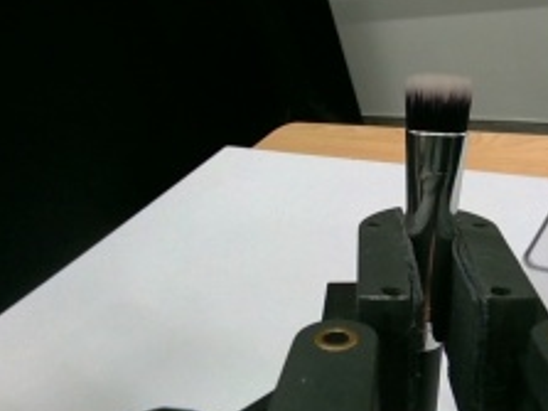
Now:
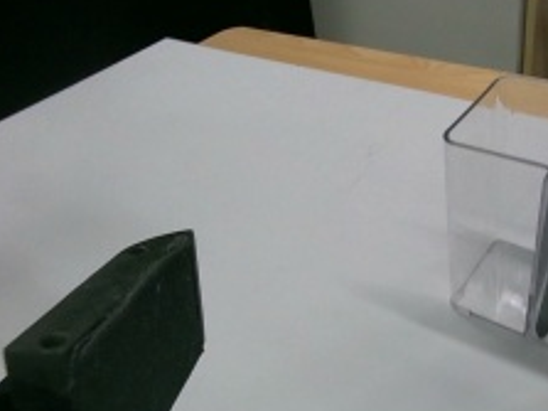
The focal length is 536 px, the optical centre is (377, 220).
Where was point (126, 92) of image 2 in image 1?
[196, 208]
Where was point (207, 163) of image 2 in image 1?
[281, 276]
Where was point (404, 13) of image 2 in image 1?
[443, 71]
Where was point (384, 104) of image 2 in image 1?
hidden
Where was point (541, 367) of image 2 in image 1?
out of view
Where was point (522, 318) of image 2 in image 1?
out of view
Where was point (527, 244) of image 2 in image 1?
out of view
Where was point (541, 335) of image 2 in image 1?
out of view
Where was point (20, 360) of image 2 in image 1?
on the gripper
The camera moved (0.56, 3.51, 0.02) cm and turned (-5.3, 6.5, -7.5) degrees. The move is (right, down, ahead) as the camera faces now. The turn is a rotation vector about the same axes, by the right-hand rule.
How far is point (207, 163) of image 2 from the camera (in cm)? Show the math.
Same point in image 1: (281, 276)
Lens distortion: small
Corrected for the turn = (281, 276) rotated by (5.3, -6.5, 7.5) degrees = (214, 210)
Disparity in y = 210 - 163 = 47 px
Pixels from centre = 210 - 220 = -10 px
Depth = (focal length * move down - pixels from centre * move ahead) / disparity = (536 * 3.51 - (-10) * 0.02) / 47 = (1881.36 - (-0.2)) / 47 = 1881.56 / 47 = 40.0 cm
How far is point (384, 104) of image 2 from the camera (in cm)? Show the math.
Same point in image 1: hidden, so can't triangulate
Depth ~ 44.3 cm
